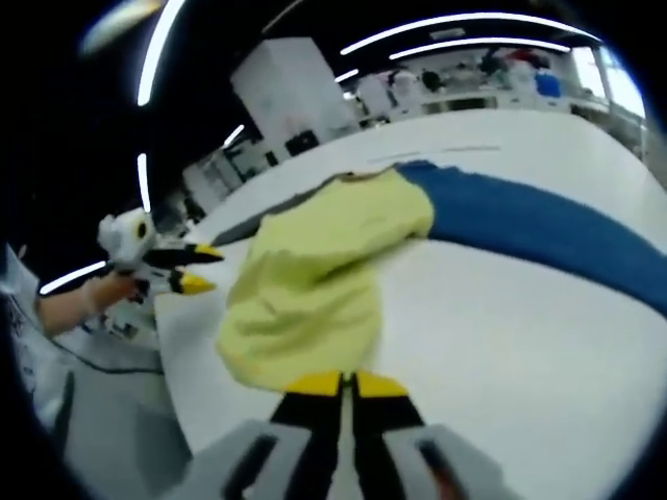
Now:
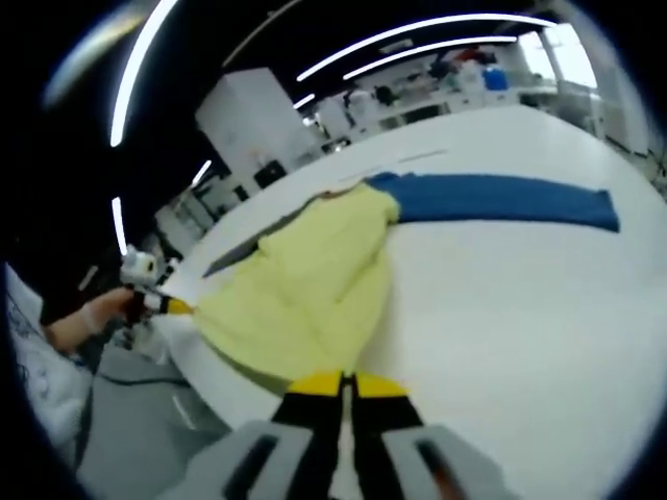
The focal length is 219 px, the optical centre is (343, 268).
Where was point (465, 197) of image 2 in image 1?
[521, 219]
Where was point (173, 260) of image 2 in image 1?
[190, 221]
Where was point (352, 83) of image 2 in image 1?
[399, 64]
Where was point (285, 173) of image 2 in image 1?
[317, 143]
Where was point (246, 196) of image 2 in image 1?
[275, 162]
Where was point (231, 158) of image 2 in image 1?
[265, 124]
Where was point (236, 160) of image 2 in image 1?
[269, 127]
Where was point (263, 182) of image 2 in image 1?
[293, 151]
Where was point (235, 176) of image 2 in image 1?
[266, 142]
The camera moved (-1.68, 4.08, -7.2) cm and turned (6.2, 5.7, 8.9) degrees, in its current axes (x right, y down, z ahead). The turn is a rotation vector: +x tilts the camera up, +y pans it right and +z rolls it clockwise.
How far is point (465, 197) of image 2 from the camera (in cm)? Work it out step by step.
In image 1: (521, 219)
Lens distortion: too large to triangulate
Depth ~ 24.1 cm
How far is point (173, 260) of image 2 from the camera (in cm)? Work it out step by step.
In image 1: (190, 221)
Lens distortion: too large to triangulate
Depth ~ 134.4 cm
